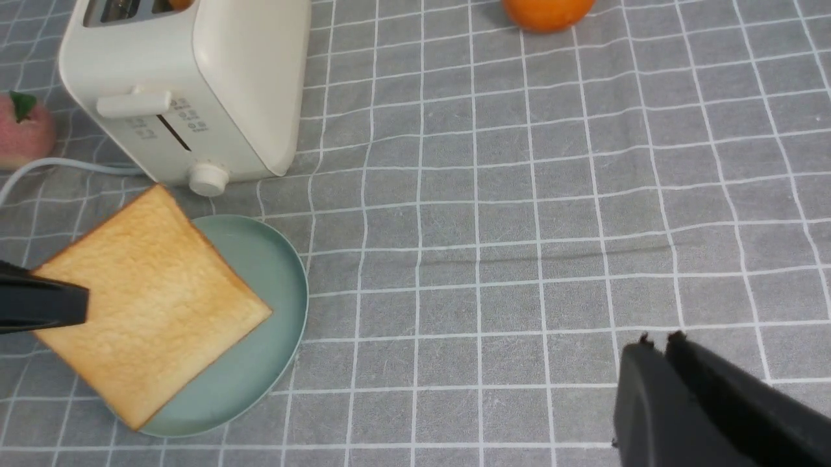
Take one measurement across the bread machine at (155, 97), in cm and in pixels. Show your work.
True span ~ 18.8 cm
Edges: (73, 97), (300, 97)
Apparent span = 300 - 73 = 227 px
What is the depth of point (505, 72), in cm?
55.8
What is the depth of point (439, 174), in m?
0.520
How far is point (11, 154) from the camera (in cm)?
57.3
